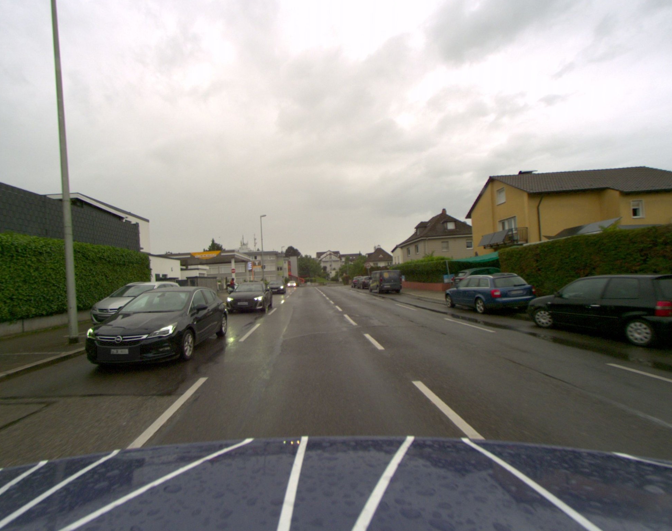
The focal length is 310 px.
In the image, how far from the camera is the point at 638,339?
656 centimetres

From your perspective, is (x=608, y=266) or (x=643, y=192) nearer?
(x=608, y=266)

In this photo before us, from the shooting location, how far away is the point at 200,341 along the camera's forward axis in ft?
21.1

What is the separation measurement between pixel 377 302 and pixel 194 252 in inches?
1073

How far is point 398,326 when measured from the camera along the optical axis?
33.9 ft

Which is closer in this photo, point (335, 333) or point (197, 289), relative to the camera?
point (335, 333)

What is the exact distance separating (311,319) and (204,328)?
18.8ft

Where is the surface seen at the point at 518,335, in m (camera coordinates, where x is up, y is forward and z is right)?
(-2.50, 11.51, 6.27)

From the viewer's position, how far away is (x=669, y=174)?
1085 inches

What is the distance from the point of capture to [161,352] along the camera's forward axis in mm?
5085

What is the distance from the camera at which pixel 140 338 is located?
512 cm

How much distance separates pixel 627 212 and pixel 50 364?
105 ft

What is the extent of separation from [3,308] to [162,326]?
6.56 meters

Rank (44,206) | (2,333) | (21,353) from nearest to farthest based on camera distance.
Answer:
(21,353), (2,333), (44,206)

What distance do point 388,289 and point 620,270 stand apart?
16.4 m

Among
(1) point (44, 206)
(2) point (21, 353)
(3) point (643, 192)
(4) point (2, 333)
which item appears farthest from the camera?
(3) point (643, 192)

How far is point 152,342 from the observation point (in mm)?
5209

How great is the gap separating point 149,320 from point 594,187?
2949 cm

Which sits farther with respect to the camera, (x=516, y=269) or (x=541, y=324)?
(x=516, y=269)

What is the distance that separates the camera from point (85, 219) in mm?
12366

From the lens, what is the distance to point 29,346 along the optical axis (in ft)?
23.9

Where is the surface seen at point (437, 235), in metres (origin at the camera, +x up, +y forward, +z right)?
(3.85, 43.44, 13.07)

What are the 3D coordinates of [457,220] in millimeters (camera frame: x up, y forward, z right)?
(5928, 44969, 16106)
